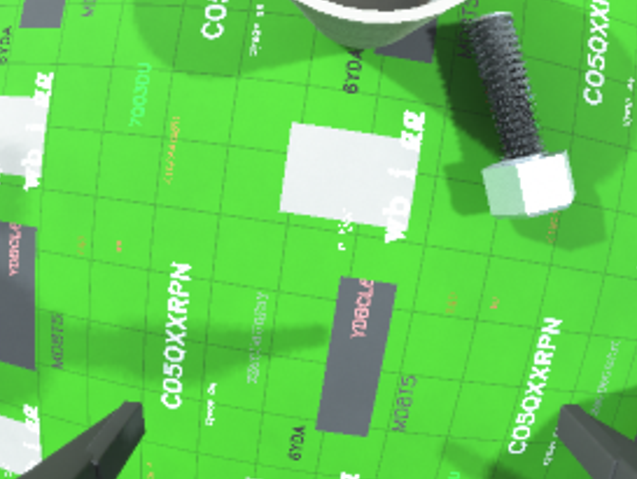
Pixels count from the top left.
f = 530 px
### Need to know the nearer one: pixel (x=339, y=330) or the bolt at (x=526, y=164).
It looks like the bolt at (x=526, y=164) is nearer.

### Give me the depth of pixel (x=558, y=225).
The depth is 206 mm.

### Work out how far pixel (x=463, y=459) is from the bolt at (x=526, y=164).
roughly 137 mm

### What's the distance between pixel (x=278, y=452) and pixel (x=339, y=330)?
Straight line: 65 mm.

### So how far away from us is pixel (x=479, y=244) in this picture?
It's 208 mm away.

